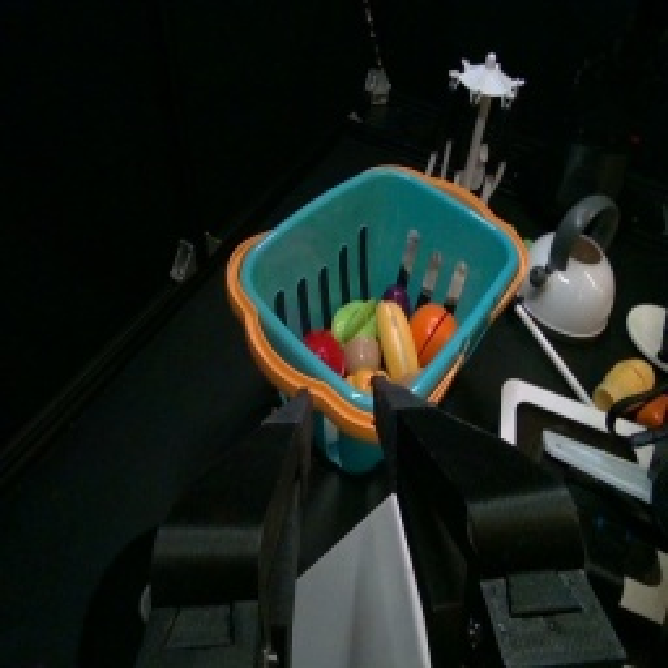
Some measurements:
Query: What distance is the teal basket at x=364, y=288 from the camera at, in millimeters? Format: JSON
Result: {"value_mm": 475}
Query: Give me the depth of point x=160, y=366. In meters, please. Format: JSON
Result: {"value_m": 0.413}
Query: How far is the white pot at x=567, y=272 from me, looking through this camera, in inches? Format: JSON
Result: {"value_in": 18.2}
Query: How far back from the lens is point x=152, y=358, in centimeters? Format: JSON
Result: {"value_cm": 41.7}
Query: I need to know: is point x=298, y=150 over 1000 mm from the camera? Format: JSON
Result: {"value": false}
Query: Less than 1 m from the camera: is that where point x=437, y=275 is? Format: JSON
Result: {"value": true}
